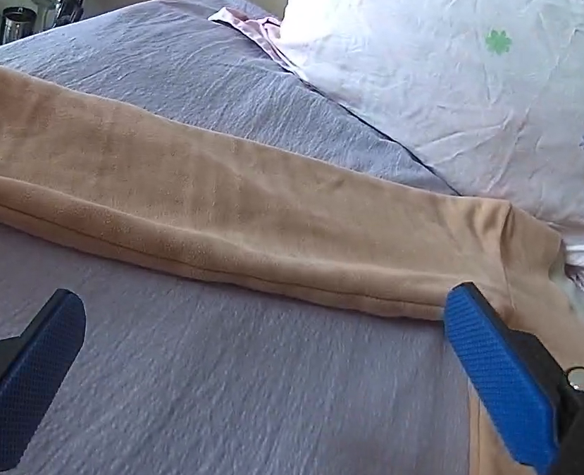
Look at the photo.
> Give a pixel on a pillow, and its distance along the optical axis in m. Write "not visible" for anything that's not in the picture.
x=493, y=17, 0.32 m
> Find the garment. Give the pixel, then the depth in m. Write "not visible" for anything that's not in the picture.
x=141, y=179, 0.21 m
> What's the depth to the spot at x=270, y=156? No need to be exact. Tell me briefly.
Roughly 0.28 m.
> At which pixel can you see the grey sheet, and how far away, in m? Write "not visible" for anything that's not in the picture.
x=127, y=413, 0.14 m
